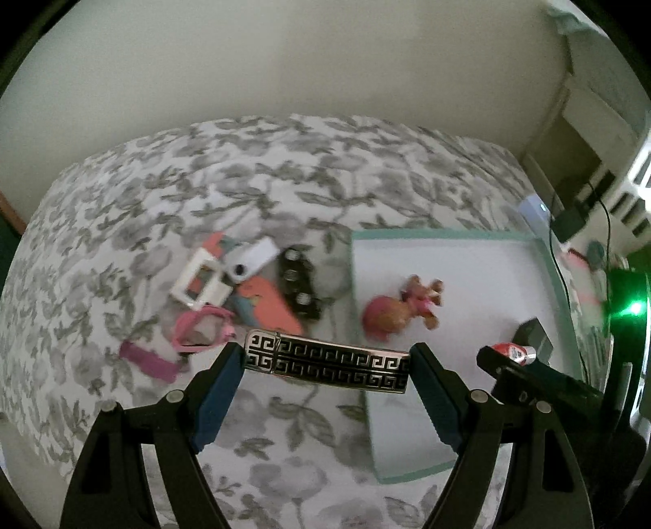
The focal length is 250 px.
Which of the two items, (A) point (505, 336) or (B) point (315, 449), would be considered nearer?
(B) point (315, 449)

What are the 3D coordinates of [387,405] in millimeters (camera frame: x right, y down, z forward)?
(56, 112, 198)

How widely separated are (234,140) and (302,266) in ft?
0.947

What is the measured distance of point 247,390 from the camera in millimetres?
203

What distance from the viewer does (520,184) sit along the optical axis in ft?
1.160

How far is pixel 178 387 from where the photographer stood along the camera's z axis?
198mm

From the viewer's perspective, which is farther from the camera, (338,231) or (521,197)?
(521,197)

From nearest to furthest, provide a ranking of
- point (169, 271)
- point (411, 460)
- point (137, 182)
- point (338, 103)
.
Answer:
1. point (411, 460)
2. point (169, 271)
3. point (137, 182)
4. point (338, 103)

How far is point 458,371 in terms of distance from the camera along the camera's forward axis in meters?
0.210

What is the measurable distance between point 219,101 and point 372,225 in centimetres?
42.3

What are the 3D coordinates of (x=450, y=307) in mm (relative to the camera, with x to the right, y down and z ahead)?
(132, 29, 239)

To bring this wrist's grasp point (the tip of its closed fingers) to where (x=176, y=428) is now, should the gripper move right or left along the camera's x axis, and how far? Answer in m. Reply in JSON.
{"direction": "left", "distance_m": 0.041}

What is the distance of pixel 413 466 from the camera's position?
17.2 centimetres

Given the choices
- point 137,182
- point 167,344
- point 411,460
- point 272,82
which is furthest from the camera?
point 272,82

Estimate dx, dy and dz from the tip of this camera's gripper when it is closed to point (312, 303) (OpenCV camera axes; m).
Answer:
(-0.010, -0.014, 0.083)

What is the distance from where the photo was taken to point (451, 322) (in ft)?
0.761

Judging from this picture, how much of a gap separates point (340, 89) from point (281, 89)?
0.116m

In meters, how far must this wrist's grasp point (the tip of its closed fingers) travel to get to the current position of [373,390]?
0.039

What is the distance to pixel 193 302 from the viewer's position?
20.4 centimetres

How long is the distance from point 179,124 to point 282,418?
595 millimetres

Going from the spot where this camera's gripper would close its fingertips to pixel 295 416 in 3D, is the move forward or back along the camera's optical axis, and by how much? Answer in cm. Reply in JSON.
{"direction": "forward", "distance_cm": 6.4}

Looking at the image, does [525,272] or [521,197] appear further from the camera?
[521,197]

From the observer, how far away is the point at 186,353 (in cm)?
20.3

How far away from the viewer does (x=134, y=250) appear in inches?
10.31

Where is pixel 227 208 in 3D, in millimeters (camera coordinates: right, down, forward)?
(-122, -89, 288)

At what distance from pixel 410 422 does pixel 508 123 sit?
642 millimetres

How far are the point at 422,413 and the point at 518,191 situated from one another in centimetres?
42.2
